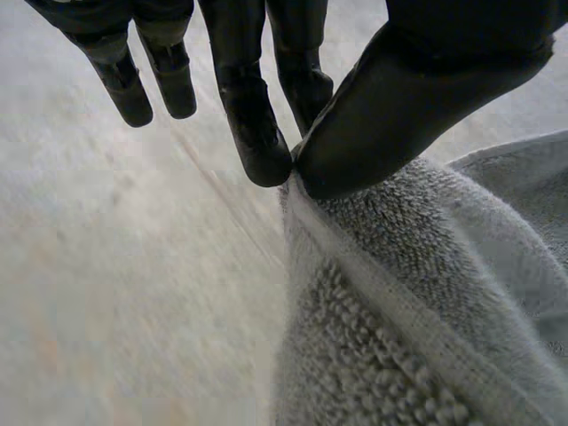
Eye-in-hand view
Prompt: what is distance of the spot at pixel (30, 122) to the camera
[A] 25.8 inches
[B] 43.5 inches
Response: [A] 25.8 inches

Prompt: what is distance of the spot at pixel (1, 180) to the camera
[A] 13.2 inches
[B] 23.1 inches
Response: [B] 23.1 inches

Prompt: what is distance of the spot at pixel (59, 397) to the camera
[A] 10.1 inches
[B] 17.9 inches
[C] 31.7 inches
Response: [B] 17.9 inches

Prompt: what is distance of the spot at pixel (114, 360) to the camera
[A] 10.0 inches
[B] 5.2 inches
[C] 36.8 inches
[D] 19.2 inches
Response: [D] 19.2 inches

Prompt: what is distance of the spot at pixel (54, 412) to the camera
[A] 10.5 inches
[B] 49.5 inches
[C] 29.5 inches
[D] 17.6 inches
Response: [D] 17.6 inches

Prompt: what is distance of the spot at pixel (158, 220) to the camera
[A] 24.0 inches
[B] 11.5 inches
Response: [A] 24.0 inches

